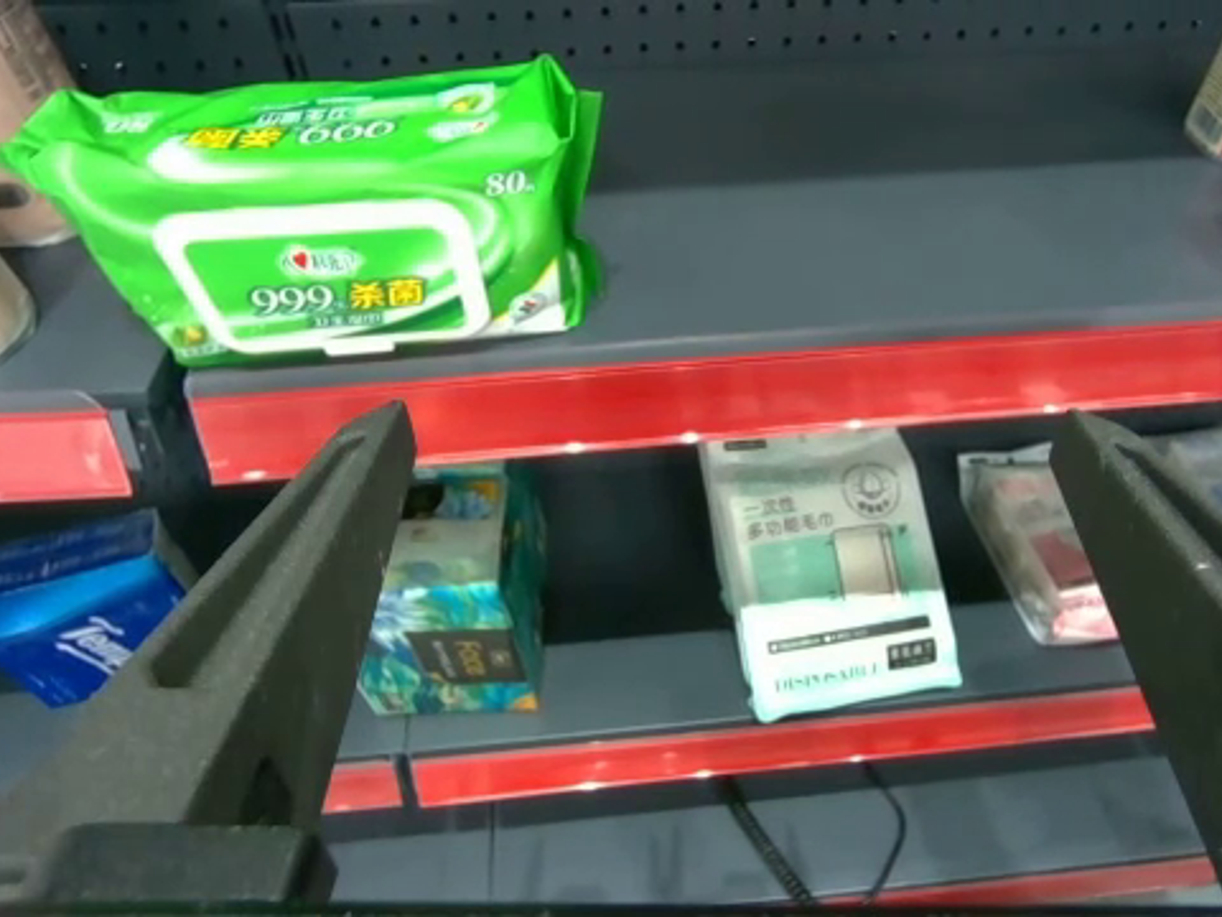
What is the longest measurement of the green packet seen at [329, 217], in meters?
0.189 m
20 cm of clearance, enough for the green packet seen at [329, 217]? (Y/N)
Y
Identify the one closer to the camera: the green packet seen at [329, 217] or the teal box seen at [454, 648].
The green packet
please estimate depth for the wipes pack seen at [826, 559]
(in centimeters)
68.9 cm
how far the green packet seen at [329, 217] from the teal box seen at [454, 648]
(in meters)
0.387 m
